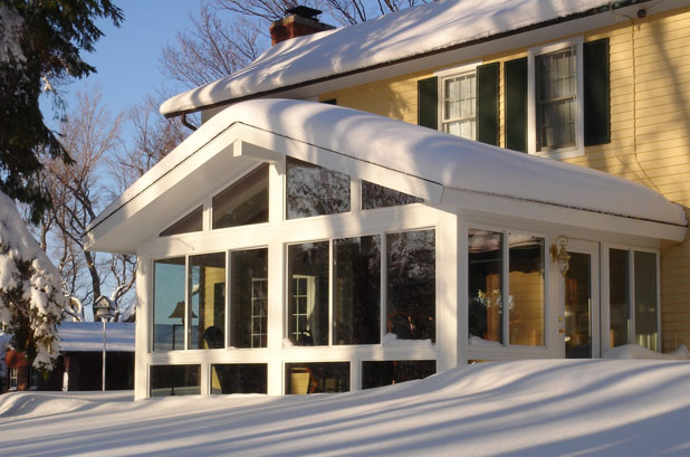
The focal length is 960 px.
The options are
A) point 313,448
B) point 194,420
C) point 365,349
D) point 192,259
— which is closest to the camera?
point 313,448

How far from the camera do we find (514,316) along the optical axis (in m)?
10.2

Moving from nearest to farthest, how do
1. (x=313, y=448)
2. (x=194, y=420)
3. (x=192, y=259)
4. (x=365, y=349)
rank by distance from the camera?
1. (x=313, y=448)
2. (x=194, y=420)
3. (x=365, y=349)
4. (x=192, y=259)

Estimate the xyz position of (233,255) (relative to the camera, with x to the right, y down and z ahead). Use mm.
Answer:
(-1362, 329, 11781)

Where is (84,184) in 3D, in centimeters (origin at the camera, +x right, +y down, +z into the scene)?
(-938, -157, 3456)

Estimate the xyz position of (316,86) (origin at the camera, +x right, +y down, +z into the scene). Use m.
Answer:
(-0.47, -2.33, 15.81)

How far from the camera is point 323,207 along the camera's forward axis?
1097cm

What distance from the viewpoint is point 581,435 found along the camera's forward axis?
555cm

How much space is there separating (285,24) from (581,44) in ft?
29.1

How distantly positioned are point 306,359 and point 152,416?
2.17 metres

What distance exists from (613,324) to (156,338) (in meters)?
5.84

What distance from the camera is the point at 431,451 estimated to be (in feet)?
18.0

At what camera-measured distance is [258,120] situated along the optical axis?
1077cm

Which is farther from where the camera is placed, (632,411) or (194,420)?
(194,420)

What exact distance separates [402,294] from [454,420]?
3.94m

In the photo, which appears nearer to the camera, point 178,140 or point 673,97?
point 673,97

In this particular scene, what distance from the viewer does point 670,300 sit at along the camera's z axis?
39.4 ft

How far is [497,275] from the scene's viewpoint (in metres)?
10.0

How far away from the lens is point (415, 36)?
14.7 metres

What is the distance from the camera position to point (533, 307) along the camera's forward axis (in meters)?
10.4

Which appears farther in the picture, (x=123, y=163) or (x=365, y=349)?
(x=123, y=163)

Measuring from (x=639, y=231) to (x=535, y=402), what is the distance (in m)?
5.24

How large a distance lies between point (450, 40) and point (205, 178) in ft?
13.9
